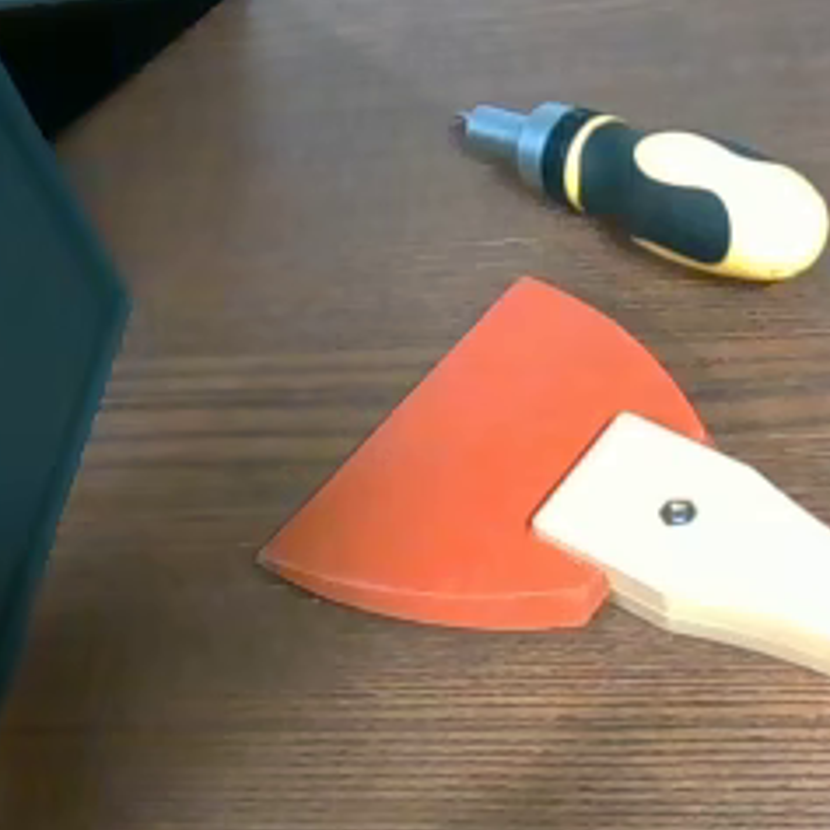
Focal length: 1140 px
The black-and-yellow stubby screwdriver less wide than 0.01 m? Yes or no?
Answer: no
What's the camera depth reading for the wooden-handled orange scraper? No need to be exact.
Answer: approximately 0.24 m
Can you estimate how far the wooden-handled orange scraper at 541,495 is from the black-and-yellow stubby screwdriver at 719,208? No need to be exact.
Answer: approximately 0.08 m
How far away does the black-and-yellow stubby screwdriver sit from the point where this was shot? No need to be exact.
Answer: approximately 0.26 m
